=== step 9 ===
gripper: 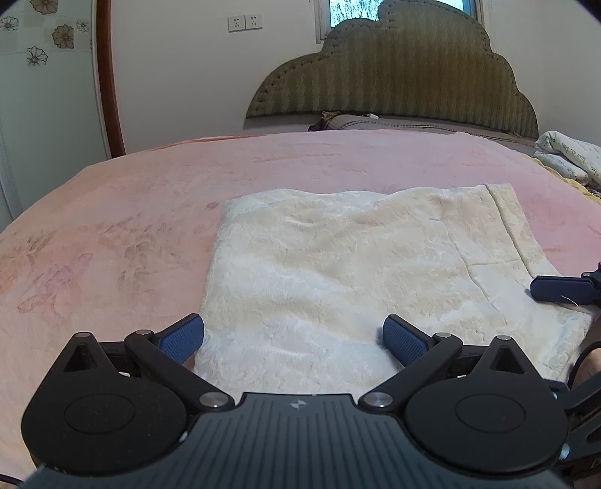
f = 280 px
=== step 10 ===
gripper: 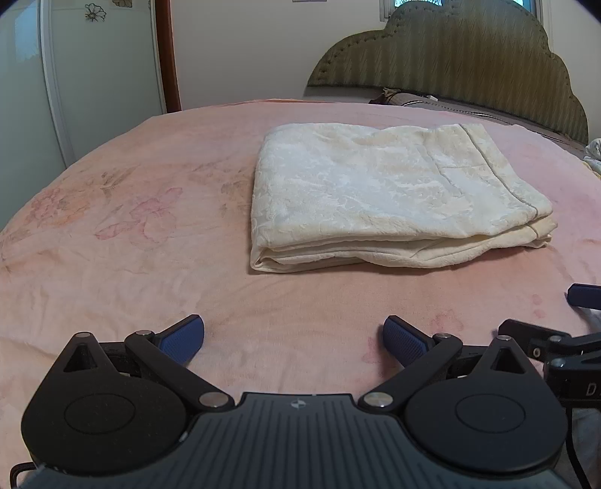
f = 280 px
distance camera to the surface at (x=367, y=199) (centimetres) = 19.5
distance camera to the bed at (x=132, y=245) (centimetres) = 21.2
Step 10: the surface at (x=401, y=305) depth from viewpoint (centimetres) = 16.5
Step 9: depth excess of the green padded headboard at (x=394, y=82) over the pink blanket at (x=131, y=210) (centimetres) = 85.9
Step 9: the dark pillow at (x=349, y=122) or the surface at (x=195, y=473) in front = surface at (x=195, y=473)
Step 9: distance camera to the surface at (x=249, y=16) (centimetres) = 101.5
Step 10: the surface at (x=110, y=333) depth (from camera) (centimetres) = 14.4
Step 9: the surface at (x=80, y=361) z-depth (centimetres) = 7.4
